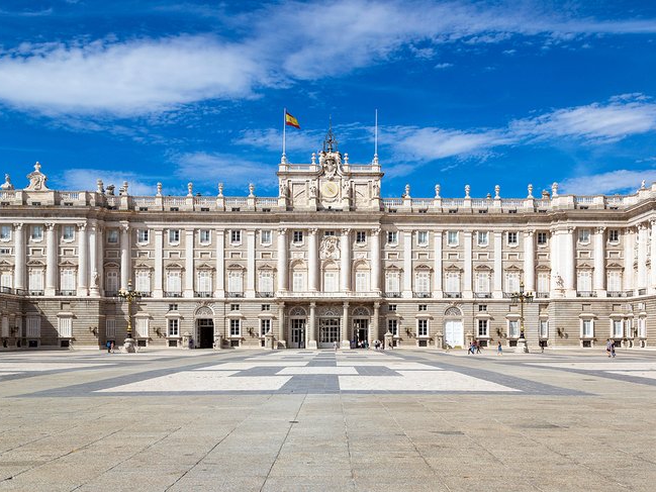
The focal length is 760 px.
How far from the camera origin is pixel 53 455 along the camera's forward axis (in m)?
11.4

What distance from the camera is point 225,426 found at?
561 inches

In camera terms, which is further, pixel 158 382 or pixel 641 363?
pixel 641 363

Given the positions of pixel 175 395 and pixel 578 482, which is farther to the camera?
pixel 175 395

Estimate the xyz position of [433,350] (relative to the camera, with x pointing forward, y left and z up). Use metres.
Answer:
(77.39, -10.72, -10.63)

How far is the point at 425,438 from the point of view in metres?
12.8

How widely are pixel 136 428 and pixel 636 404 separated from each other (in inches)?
463

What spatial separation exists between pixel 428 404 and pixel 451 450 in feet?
21.1

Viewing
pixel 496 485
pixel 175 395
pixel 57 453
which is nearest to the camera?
pixel 496 485

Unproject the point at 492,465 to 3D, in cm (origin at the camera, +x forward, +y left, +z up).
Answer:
(1063, -231, -307)

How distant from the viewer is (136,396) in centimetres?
2029

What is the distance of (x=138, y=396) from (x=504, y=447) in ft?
37.6

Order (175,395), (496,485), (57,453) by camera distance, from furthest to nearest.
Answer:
(175,395) > (57,453) > (496,485)

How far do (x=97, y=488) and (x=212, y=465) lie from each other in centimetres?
183

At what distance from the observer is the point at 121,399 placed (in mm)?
19430

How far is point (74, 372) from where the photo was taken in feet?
105

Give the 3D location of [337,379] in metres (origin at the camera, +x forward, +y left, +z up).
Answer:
(26.96, -0.32, -4.75)

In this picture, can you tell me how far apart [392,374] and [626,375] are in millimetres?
9060

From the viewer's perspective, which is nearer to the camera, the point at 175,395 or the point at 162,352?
the point at 175,395

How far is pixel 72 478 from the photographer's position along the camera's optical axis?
980 cm

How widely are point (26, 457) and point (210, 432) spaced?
10.9 feet

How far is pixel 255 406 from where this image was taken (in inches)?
700

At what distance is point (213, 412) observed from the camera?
1651cm
